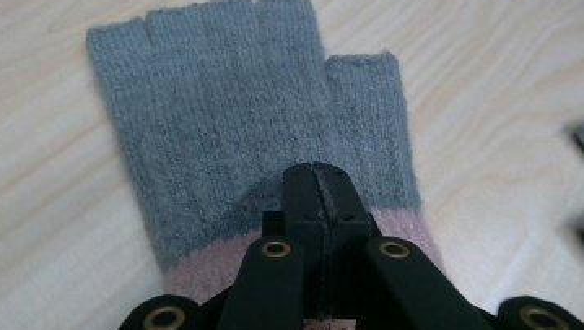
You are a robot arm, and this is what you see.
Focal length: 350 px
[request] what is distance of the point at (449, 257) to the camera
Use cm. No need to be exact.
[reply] 12 cm
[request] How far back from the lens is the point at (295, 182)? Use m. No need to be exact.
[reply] 0.09 m
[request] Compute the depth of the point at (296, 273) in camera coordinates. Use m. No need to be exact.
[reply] 0.06 m
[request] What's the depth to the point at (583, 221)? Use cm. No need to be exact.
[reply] 14 cm
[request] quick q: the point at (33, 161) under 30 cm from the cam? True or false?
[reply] true
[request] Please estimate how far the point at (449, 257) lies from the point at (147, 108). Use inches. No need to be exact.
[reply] 5 in
